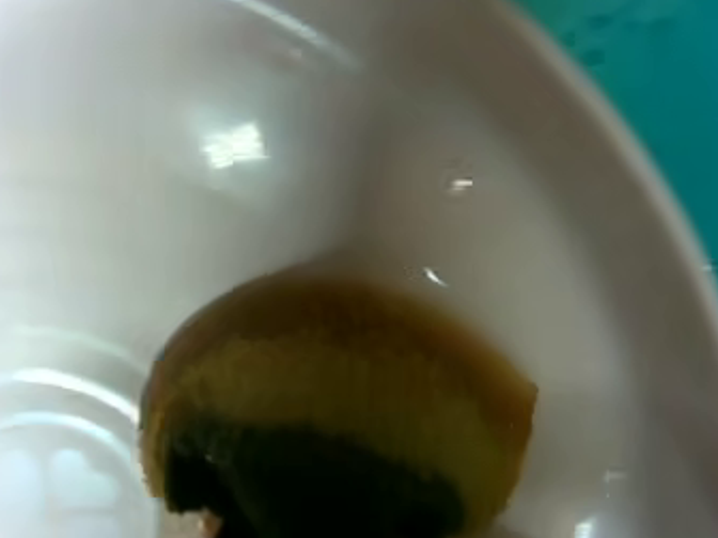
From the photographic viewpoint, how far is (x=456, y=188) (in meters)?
0.09

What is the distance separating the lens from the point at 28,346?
9.4cm

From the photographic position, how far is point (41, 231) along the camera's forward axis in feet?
0.29

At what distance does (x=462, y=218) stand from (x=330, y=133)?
20mm

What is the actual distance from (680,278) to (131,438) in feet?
0.25

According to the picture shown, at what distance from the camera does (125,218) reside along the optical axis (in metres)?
0.09

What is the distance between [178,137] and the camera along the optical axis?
0.09m

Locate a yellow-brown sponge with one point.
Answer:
(345, 385)

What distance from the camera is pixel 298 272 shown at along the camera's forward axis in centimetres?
9.2

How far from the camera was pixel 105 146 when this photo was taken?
0.285ft

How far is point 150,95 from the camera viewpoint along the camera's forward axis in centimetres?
8.5

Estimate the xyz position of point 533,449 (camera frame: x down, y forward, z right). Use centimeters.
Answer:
(2.5, 9.7, 2.3)

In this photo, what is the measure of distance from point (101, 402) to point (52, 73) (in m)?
0.05

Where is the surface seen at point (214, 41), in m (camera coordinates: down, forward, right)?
(-0.028, 0.084, -0.018)

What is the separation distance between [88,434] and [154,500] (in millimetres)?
14
